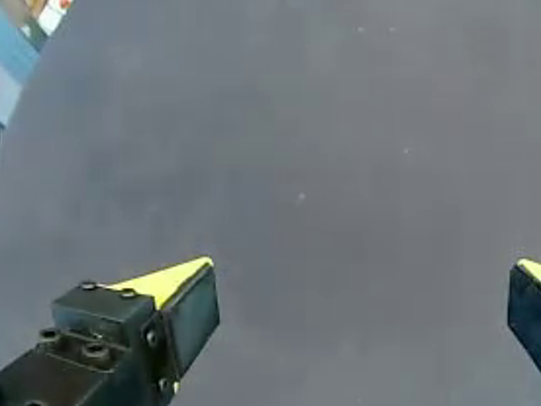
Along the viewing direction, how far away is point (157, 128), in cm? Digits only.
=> 38.6
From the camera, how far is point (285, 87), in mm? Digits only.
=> 380
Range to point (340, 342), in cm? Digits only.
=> 32.8
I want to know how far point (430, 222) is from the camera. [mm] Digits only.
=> 339
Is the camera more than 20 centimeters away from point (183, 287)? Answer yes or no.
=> no
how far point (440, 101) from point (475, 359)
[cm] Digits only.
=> 24.6
